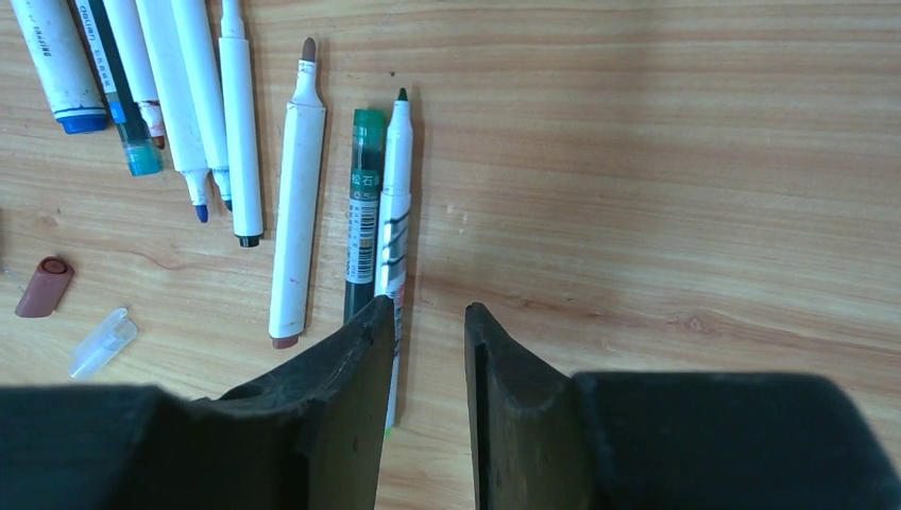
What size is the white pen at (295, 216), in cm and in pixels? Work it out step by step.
Real size ≈ 11.0 cm
Edges: (282, 347), (313, 39)
Size in pixels = √((313 − 282)² + (347 − 39)²) = 310 px
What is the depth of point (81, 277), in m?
0.20
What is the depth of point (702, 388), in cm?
3.4
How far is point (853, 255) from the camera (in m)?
0.13
